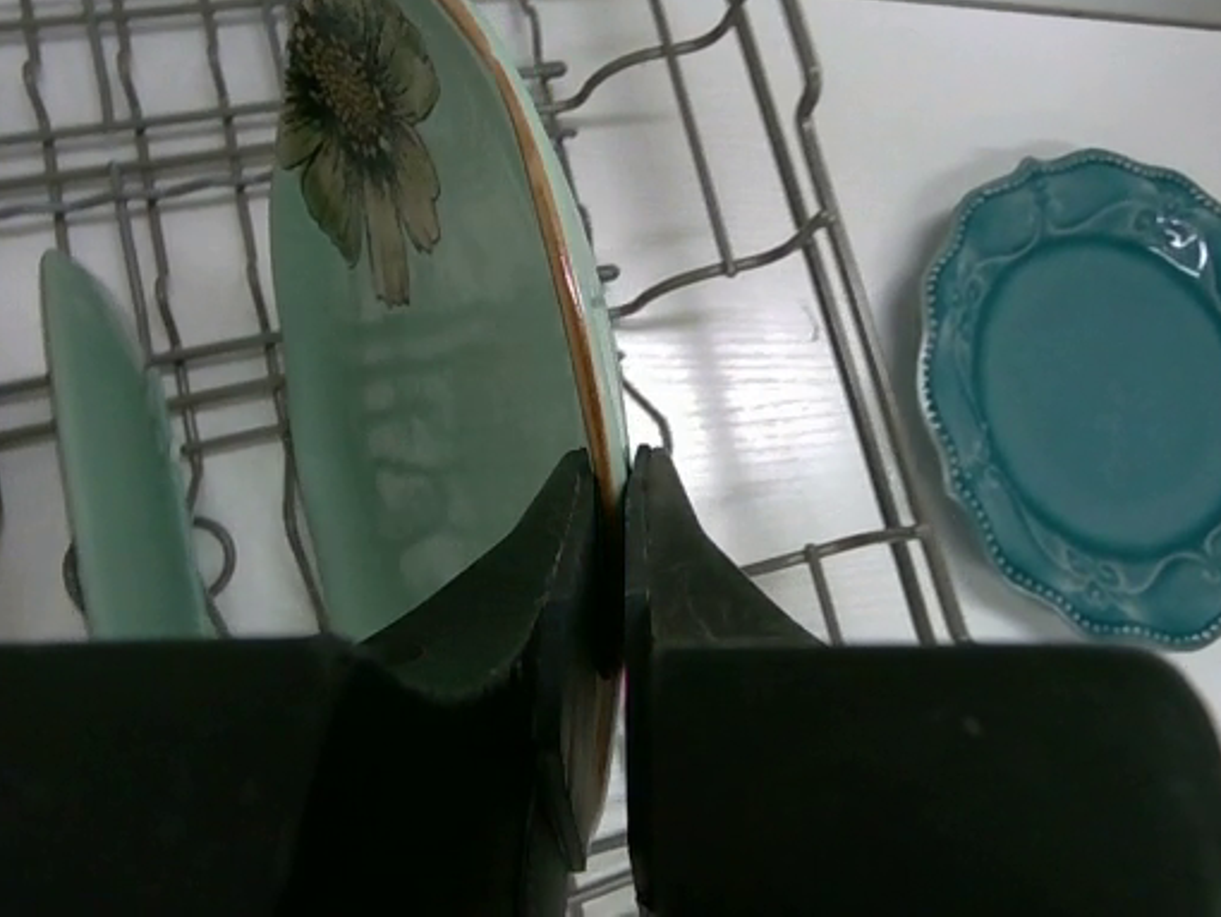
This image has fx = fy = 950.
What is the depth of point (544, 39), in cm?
37.1
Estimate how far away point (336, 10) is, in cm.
20.6
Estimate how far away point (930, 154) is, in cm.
40.9
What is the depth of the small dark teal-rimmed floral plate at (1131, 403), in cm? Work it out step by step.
Actual size ≈ 20.0 cm
Edges: (1035, 160), (1220, 633)
Apparent size = √((1220 - 1035)² + (633 - 160)²) = 508 px
Depth = focal length · actual size / apparent size = 950 · 20.0 / 508 = 37.4 cm
